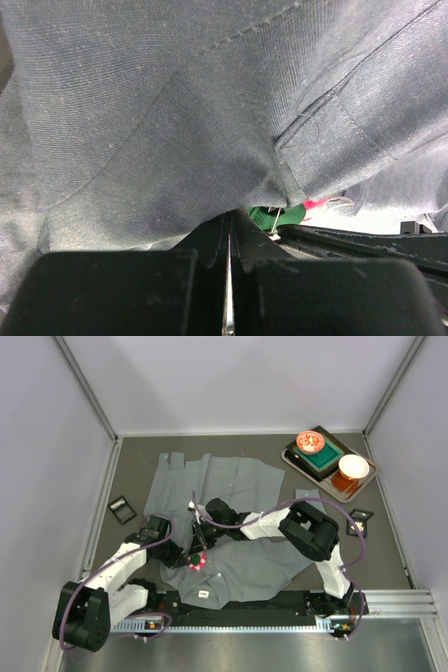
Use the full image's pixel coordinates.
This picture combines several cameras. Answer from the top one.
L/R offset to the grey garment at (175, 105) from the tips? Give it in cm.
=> 1.6 centimeters left.
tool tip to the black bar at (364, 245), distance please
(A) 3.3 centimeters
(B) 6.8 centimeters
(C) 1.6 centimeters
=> B
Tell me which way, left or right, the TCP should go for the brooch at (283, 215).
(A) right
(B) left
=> A
